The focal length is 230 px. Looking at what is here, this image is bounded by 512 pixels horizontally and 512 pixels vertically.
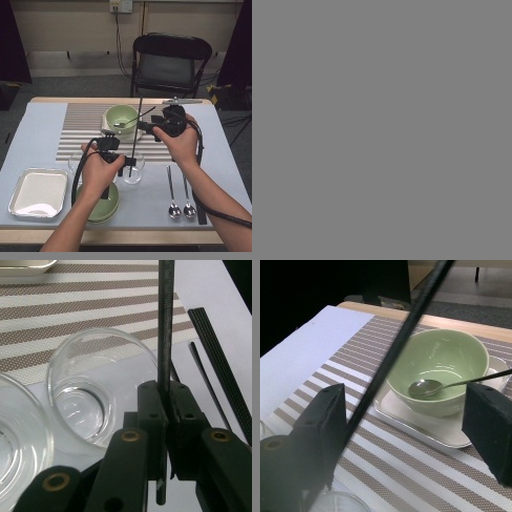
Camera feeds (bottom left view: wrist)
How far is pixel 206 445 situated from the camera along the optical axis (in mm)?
68

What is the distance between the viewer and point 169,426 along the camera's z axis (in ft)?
0.29

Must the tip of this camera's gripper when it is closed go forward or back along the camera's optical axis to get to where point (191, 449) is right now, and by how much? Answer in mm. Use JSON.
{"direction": "back", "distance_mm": 34}

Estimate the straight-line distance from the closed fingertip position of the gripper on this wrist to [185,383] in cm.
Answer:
16.8

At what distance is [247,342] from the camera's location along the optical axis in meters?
0.36

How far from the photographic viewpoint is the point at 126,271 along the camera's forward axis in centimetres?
28.3

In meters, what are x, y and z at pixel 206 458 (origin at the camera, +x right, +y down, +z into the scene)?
(0.025, 0.022, 0.068)

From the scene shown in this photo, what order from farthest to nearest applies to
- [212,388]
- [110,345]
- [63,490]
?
[212,388] > [110,345] > [63,490]

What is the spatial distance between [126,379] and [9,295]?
0.426ft

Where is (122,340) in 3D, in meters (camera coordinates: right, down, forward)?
(-0.004, -0.049, 0.245)

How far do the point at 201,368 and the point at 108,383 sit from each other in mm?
133

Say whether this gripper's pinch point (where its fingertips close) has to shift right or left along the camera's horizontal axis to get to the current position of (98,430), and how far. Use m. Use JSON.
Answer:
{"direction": "left", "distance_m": 0.040}

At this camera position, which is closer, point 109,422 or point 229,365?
point 109,422

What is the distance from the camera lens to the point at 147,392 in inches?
4.02

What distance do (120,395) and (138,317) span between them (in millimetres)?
102

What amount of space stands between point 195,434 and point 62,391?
0.15 m

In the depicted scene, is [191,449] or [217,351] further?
[217,351]

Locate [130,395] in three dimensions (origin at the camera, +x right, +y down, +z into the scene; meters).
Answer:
(0.005, 0.010, 0.231)

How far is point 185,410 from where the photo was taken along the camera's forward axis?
0.270 ft

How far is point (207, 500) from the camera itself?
6.9cm

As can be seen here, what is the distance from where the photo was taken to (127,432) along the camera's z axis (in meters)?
0.07

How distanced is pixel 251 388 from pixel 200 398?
11.1 cm

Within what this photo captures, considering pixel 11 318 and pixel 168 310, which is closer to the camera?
pixel 168 310

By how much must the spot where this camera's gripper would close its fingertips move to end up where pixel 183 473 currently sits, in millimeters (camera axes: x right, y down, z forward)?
(5, 24, -32)

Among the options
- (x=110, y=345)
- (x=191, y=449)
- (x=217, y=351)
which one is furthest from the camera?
(x=217, y=351)

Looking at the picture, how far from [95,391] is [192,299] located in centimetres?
21.7

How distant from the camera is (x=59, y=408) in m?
0.19
